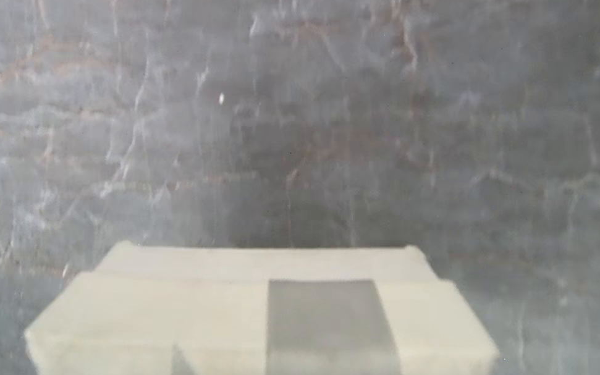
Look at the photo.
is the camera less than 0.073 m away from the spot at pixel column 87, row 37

No.

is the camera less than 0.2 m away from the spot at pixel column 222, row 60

Yes.

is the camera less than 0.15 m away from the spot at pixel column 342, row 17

Yes.

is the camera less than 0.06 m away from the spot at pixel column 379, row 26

No.

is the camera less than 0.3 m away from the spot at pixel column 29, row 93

Yes.

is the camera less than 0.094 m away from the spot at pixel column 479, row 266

No.

